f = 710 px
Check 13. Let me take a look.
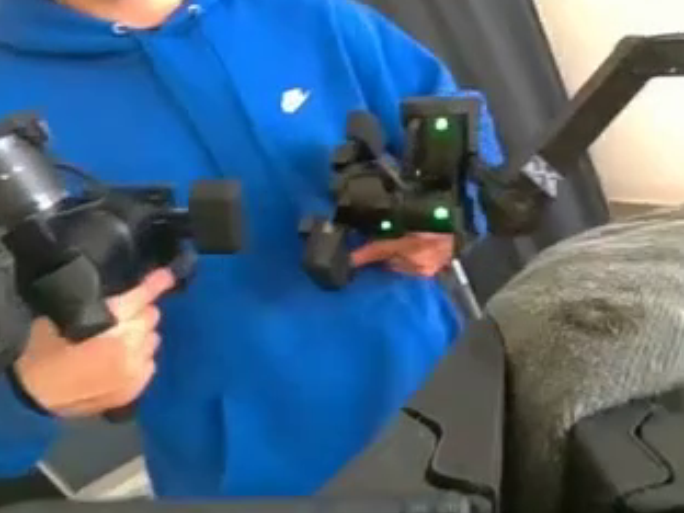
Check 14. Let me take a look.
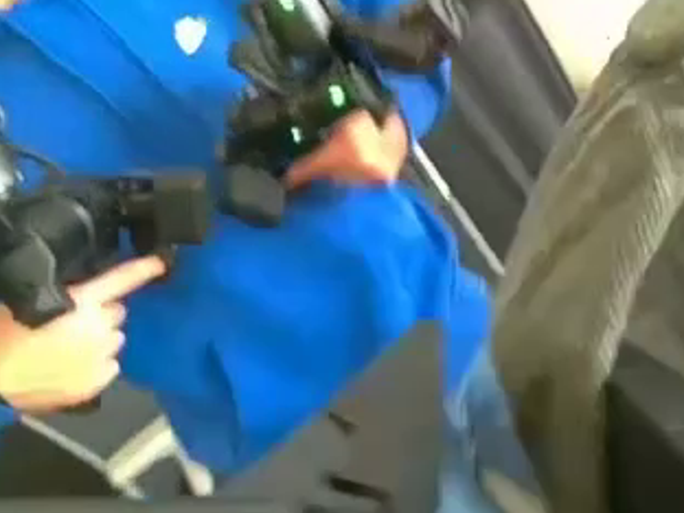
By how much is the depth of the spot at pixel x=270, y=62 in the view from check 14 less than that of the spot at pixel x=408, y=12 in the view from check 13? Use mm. 1438
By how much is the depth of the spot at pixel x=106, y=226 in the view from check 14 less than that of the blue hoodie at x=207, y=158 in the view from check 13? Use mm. 139
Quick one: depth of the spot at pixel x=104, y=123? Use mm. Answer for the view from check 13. 732
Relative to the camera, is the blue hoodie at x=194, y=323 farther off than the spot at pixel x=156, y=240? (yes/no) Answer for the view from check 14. Yes
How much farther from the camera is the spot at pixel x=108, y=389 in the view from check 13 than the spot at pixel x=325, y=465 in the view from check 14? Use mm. 464
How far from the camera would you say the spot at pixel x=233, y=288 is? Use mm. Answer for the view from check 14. 782
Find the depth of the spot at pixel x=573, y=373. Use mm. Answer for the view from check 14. 87
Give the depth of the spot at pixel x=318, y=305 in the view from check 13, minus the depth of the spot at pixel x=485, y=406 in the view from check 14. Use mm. 668
